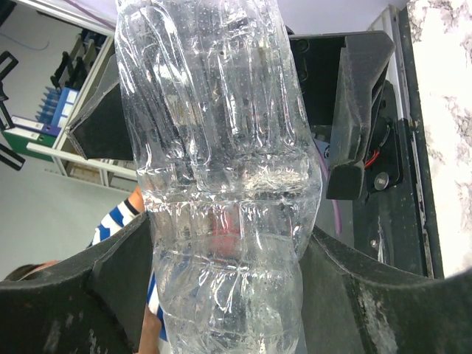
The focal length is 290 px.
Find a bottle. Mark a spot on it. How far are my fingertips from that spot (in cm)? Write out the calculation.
Where the fingertips would meet: pixel (226, 217), depth ~ 14.9 cm
Bottle: pixel (228, 171), depth ~ 11.4 cm
Ahead = object depth - fingertip depth = 11.4 - 14.9 = -3.5 cm
Right of the fingertips ~ 0.2 cm
Down from the fingertips ~ -2.2 cm
Straight-line distance = sqrt(ahead**2 + right**2 + down**2) = sqrt((-3.5)**2 + 0.2**2 + (-2.2)**2) = 4.1 cm
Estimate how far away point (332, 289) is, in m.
0.078
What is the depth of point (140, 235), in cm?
11.2
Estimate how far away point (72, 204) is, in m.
2.198
